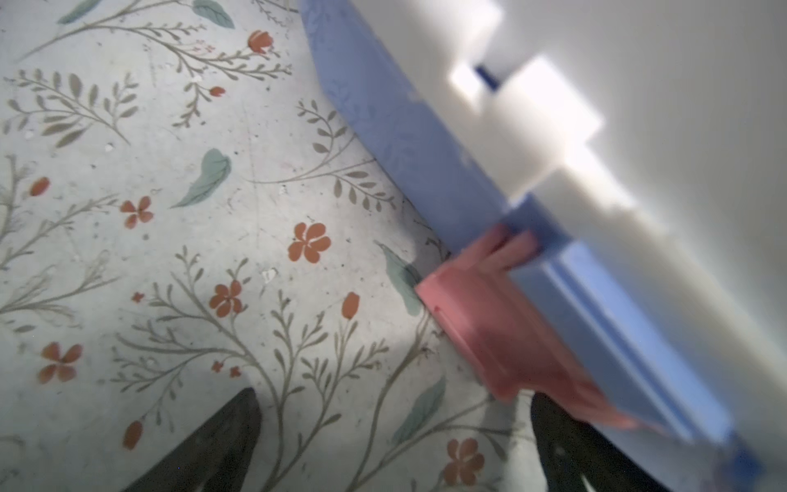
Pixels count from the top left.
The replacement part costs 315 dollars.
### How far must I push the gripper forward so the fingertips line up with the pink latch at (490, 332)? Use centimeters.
About 1.0 cm

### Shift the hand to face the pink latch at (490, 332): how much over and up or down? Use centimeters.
3.4 cm right, 2.1 cm up

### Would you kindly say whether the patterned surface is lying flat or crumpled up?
The patterned surface is lying flat.

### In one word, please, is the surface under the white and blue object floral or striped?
Floral

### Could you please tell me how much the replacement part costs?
The replacement part costs 315 dollars.

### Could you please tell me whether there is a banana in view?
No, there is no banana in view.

